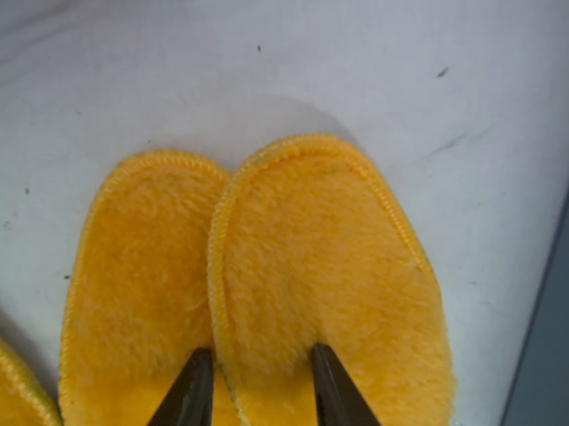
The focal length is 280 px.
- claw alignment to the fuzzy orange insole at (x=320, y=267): 22 mm right / 30 mm up
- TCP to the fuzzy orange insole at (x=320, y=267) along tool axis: 8 mm
